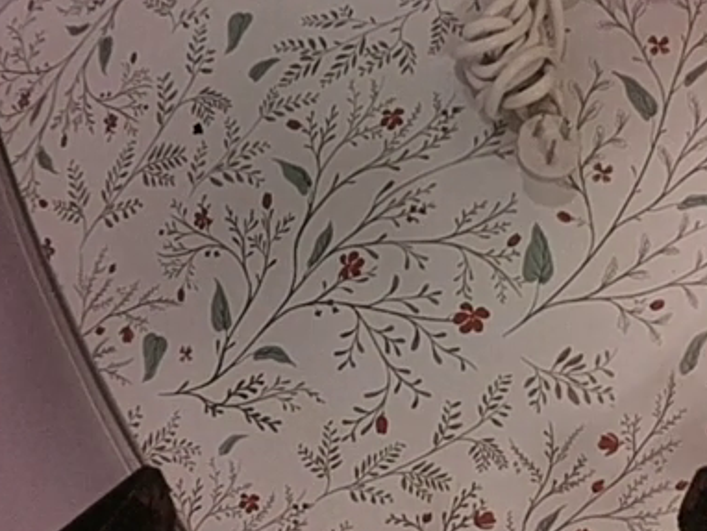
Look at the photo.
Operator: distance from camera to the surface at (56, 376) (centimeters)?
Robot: ~44.9 cm
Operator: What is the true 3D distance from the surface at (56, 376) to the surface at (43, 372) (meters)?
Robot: ~0.013 m
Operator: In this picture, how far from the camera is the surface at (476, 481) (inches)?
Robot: ~13.3 in
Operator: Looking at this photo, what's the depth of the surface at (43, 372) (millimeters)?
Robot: ~439 mm
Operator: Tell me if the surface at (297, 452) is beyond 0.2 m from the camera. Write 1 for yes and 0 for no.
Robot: 1
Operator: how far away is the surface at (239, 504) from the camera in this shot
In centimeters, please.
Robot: ~38.0 cm
